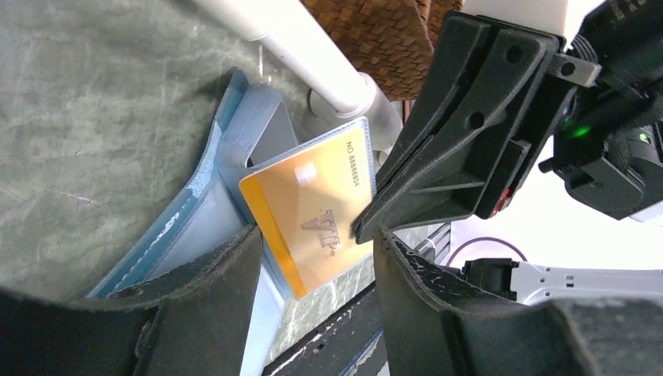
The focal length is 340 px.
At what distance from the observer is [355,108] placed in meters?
0.209

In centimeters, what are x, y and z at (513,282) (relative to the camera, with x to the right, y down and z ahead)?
(24.2, 12.5, 44.9)

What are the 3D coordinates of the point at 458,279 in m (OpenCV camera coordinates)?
(0.032, 0.023, 0.085)

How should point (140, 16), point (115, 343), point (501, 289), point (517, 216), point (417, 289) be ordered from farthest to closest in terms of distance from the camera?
point (517, 216) → point (501, 289) → point (140, 16) → point (417, 289) → point (115, 343)

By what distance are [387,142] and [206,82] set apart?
13.2cm

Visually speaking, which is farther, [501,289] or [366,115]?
[501,289]

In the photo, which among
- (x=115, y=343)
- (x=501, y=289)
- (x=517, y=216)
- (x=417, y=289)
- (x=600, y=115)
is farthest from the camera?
(x=517, y=216)

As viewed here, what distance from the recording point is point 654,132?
23.9 centimetres

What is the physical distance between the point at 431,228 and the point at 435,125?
489mm

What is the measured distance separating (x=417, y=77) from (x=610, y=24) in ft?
0.446

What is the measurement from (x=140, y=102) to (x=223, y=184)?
0.050 metres

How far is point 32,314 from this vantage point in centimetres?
3.8

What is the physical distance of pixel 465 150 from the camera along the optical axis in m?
0.185

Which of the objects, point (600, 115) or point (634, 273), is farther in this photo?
point (634, 273)

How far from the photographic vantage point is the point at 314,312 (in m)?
0.287

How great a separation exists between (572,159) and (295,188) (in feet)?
0.667

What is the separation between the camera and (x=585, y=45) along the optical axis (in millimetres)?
192

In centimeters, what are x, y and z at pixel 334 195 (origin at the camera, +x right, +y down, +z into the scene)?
(0.1, 0.3, 15.5)

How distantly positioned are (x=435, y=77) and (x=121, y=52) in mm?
146

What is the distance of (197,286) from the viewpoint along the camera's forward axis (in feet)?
0.259

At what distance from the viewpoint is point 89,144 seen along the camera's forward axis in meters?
0.131

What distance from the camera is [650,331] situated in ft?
0.105

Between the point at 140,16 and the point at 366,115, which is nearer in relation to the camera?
the point at 140,16
